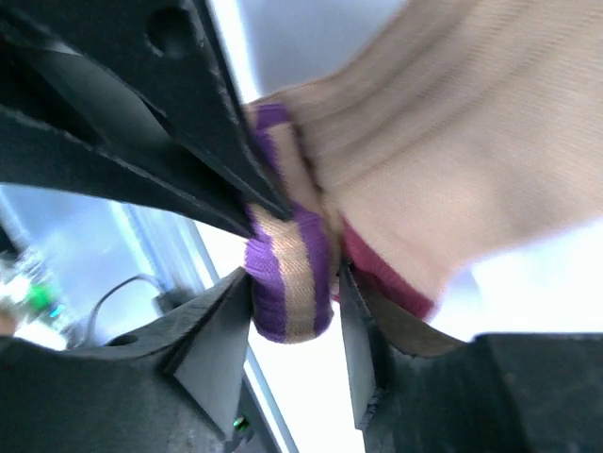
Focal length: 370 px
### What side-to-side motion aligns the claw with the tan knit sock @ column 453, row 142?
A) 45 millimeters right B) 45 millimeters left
A) 45 millimeters right

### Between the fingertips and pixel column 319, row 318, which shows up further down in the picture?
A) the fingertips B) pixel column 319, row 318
B) pixel column 319, row 318

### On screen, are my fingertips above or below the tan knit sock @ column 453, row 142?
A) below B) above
A) below

